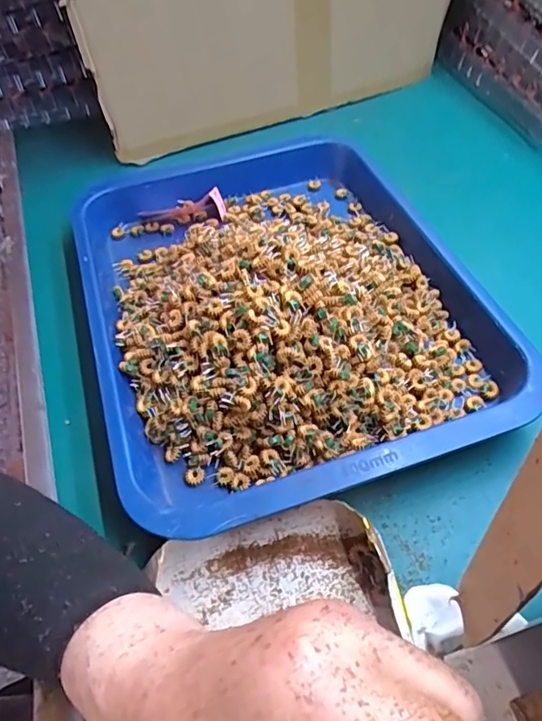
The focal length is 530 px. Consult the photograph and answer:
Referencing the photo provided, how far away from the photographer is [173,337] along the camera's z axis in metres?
0.379

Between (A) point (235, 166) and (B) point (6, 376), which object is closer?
(A) point (235, 166)

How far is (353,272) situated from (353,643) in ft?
0.998

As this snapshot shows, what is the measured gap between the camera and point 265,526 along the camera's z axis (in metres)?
0.331

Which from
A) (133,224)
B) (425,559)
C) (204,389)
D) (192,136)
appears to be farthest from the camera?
(192,136)

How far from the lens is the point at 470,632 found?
22.3cm

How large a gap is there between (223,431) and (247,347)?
0.059 m

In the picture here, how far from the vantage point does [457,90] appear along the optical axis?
2.315ft

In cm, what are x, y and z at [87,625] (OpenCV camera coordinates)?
(-7.1, 10.3, 20.4)

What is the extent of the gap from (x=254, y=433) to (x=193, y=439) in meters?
0.041

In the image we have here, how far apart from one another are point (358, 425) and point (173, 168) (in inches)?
13.57

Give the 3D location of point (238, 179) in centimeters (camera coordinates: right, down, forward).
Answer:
(-3.2, -18.2, 55.2)

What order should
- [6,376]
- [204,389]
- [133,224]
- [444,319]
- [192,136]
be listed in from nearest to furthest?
[204,389]
[444,319]
[133,224]
[192,136]
[6,376]

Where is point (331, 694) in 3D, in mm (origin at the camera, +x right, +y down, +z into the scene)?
(16, 88, 135)

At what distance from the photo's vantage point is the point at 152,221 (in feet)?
1.754

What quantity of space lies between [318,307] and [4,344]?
132.3 cm

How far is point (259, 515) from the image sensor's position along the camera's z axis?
0.995 ft

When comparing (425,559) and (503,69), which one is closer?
(425,559)

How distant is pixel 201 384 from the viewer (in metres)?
0.353

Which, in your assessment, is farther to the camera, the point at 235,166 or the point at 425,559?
the point at 235,166

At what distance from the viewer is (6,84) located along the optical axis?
2.100 feet

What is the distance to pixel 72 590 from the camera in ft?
0.718

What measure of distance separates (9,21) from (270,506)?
58.1cm
